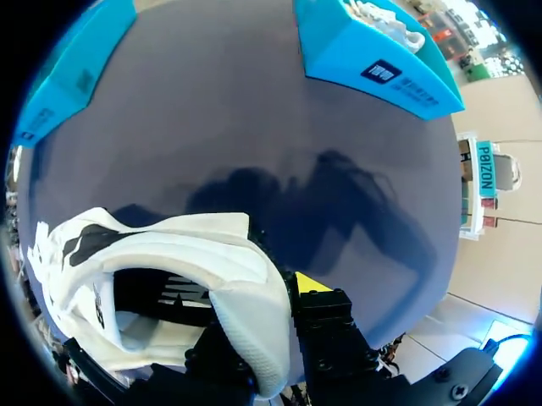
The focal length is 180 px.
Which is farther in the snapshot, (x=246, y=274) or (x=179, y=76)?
(x=179, y=76)

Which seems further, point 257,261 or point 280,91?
point 280,91

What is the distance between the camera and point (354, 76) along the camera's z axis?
0.215 meters

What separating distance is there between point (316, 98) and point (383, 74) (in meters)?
0.126

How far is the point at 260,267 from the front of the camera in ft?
0.261

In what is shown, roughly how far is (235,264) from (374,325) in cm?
42.2

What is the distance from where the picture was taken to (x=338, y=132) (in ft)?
0.823

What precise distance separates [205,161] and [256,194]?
0.260 ft

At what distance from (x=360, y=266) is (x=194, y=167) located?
301 millimetres

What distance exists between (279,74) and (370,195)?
24.8 centimetres

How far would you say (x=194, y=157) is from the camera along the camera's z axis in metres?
0.200

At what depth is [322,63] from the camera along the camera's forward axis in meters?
0.194

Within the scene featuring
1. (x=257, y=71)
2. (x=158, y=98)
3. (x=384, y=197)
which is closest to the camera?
(x=158, y=98)

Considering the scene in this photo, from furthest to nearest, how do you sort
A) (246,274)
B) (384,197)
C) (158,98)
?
1. (384,197)
2. (158,98)
3. (246,274)

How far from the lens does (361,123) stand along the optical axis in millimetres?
262

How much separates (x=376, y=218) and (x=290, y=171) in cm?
17.4

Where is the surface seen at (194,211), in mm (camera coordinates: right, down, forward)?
(-111, 5, 204)

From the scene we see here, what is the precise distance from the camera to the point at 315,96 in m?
0.237

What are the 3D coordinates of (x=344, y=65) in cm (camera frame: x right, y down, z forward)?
(9.1, -21.2, 19.1)

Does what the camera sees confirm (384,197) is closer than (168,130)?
No

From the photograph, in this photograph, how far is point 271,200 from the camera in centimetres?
23.1

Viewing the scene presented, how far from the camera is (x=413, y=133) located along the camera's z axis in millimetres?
307

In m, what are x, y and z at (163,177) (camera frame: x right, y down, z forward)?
(-0.155, -0.040, 0.190)
